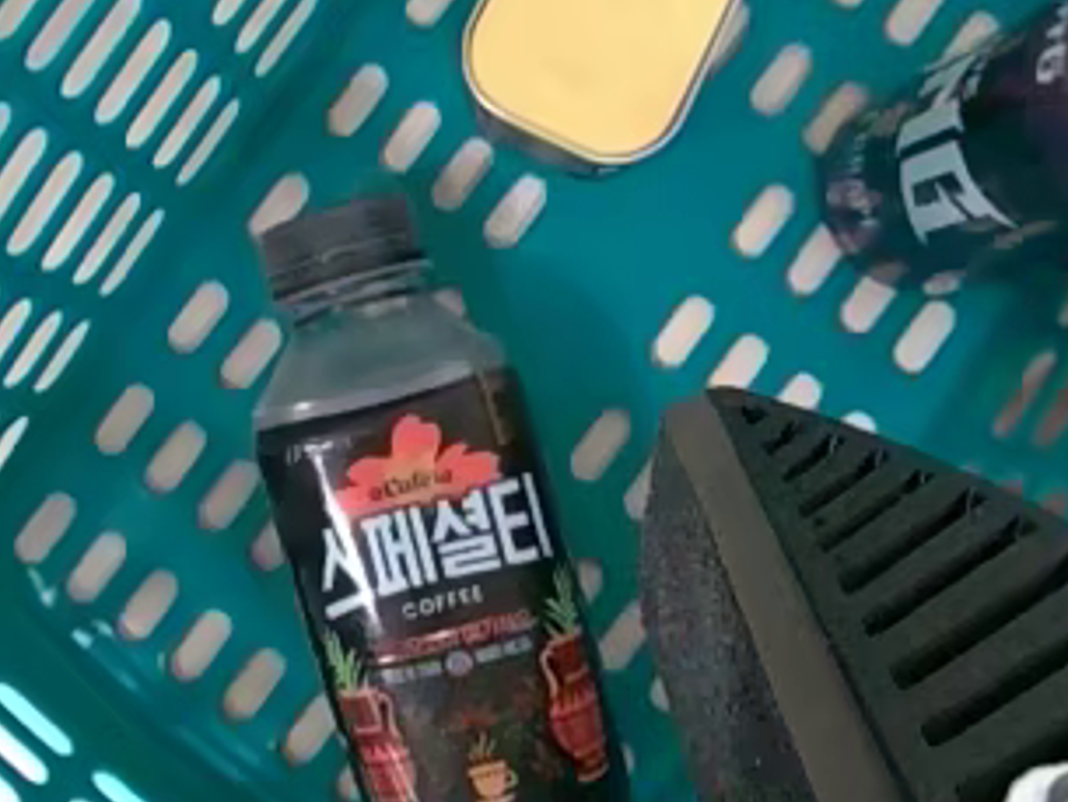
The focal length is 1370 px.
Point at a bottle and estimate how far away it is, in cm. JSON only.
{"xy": [432, 562], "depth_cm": 30.4}
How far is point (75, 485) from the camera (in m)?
0.378
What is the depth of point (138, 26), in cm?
28.2
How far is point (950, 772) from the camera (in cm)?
7.6
